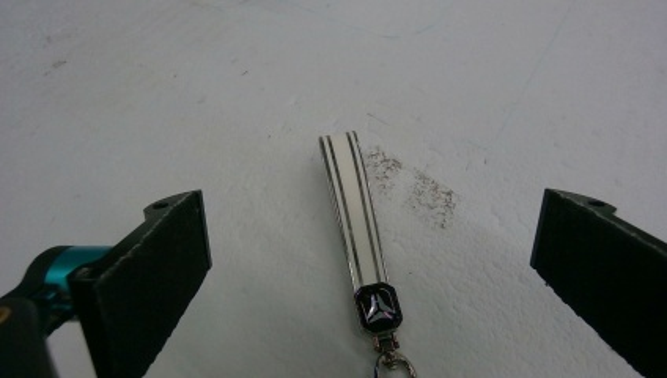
camera range to the surface at column 556, row 274	9cm
the key fob camera range	14cm
the surface at column 483, row 24 camera range	23cm
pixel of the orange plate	not in view
